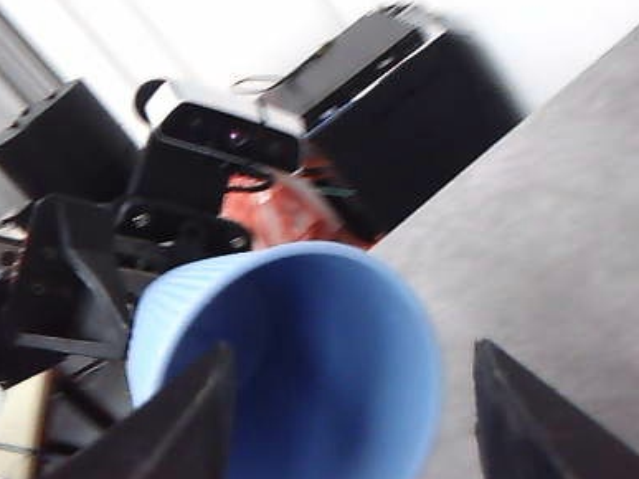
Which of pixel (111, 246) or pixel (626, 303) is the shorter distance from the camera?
pixel (111, 246)
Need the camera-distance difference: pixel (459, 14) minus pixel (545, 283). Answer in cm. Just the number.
100.2
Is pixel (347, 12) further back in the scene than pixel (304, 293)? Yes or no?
yes
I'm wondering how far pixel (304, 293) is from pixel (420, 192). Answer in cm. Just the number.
167.8
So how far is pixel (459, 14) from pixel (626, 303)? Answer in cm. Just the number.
123.1
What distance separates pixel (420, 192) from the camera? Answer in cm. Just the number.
185.1
